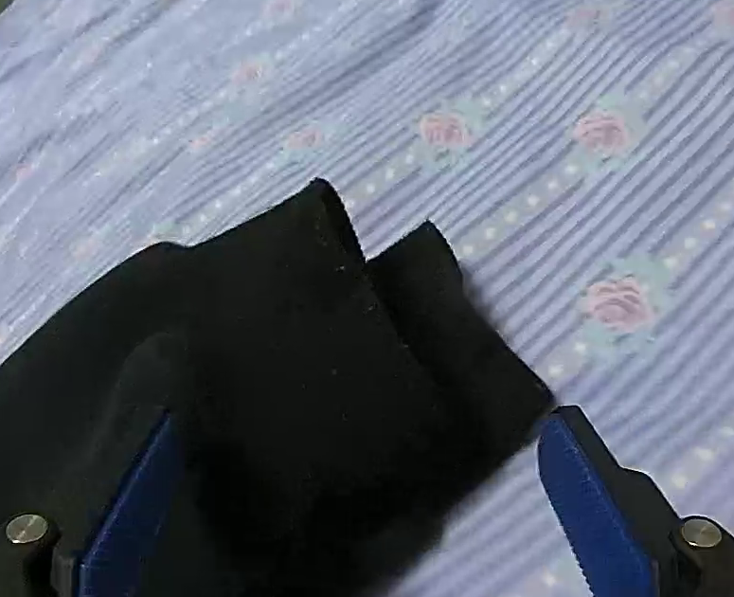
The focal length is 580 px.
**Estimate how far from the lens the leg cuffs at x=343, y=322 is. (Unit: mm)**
144 millimetres

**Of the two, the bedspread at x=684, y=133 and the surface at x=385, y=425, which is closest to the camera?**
The surface at x=385, y=425

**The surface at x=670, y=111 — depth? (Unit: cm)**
17.2 centimetres

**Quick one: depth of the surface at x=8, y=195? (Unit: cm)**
35.4 centimetres

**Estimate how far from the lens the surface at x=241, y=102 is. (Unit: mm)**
275 millimetres

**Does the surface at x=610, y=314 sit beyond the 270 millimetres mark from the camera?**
No

